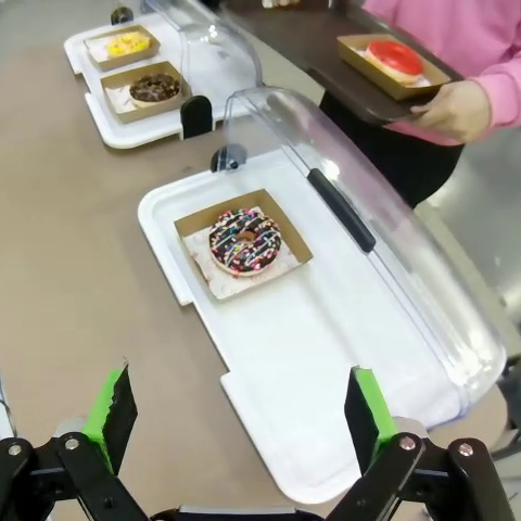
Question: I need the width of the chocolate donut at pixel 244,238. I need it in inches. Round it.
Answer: To fit around the chocolate donut at pixel 244,238, the fingers should spread 4 inches.

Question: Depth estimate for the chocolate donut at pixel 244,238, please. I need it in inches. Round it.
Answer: The camera sees the chocolate donut at pixel 244,238 at a depth of 20 inches.

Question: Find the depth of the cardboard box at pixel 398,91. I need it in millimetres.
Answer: Measured from the camera, the cardboard box at pixel 398,91 is 460 millimetres away.

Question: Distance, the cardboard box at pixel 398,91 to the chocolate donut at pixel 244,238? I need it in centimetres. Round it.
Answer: The chocolate donut at pixel 244,238 lies at a distance from the cardboard box at pixel 398,91 of about 29 centimetres.

